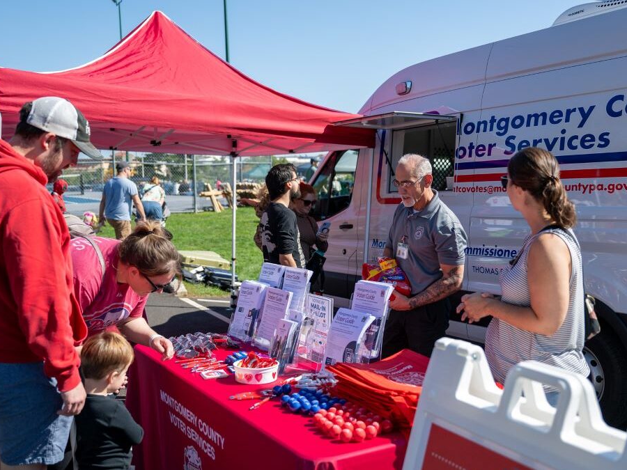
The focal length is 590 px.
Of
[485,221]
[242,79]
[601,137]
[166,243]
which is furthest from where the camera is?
[242,79]

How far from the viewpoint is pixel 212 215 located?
20.4 m

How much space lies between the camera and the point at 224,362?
8.83 feet

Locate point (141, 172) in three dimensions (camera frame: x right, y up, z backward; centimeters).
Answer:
(-601, 220, -2118)

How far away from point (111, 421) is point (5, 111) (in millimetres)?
2700

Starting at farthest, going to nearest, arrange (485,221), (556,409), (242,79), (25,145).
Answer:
(242,79), (485,221), (25,145), (556,409)

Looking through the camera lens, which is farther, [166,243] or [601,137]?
[601,137]

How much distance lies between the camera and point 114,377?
2.34 metres

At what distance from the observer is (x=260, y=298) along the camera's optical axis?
306 cm

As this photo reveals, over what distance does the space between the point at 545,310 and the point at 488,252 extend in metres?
2.49

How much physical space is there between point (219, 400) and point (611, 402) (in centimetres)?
264

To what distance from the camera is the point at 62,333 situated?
1785mm

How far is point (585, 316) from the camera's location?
2.11m

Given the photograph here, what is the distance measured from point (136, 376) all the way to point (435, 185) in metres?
2.82

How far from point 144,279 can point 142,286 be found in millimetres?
44

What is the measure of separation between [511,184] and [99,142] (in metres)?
6.08

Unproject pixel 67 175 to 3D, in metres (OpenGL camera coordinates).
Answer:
(-9.79, 2.36, -24.18)

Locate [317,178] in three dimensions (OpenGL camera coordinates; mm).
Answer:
(42, 588, -6197)

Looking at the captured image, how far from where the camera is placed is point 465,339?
458 cm

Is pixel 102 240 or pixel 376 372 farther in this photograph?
pixel 102 240

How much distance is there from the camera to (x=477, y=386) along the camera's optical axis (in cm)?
138

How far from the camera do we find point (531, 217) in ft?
6.48

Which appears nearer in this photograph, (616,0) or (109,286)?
(109,286)
